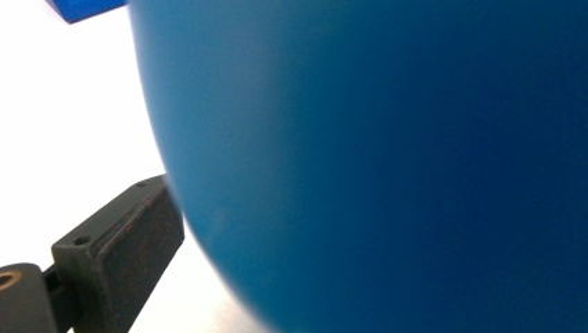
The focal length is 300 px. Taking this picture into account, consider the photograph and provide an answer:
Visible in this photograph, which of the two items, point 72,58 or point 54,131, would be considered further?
point 72,58

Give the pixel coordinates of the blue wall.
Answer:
(387,160)

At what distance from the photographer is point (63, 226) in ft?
0.599

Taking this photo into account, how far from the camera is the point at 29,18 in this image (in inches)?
13.68

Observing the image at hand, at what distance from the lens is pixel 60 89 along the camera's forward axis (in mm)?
266

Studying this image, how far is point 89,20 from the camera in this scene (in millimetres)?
341

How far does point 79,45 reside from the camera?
0.309m

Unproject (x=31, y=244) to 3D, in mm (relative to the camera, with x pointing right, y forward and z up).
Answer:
(-155, 176, -46)

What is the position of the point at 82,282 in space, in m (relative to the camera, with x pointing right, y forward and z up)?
(-0.047, 0.066, -0.026)

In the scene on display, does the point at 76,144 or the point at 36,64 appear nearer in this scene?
the point at 76,144

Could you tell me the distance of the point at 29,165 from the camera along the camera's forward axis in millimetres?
214

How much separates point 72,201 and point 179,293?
0.101m

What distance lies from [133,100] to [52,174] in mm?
83

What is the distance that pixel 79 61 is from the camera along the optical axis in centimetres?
29.1

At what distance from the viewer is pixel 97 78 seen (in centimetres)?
27.3

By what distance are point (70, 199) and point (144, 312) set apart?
0.323 feet

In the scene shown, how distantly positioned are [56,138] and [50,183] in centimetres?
4.5
